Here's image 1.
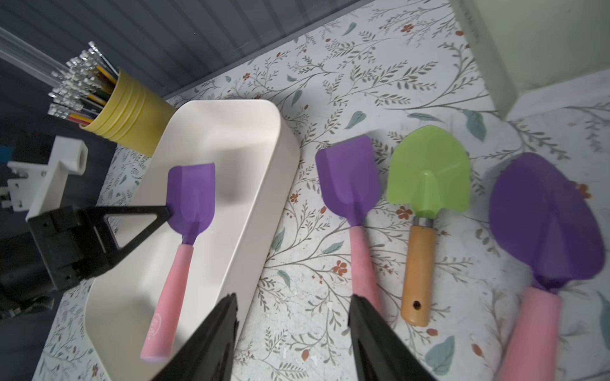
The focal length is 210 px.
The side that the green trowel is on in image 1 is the right.
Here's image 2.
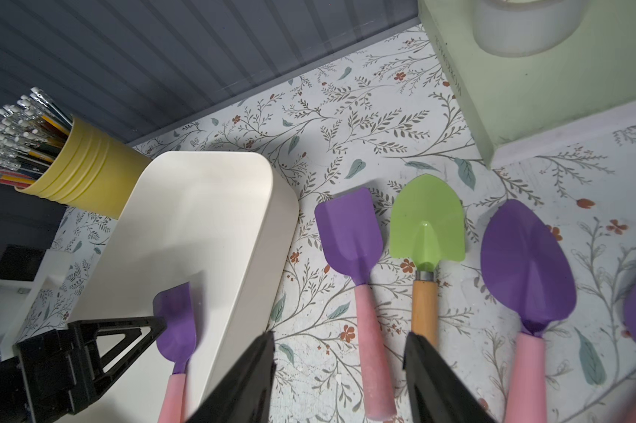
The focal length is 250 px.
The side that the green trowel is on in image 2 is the right.
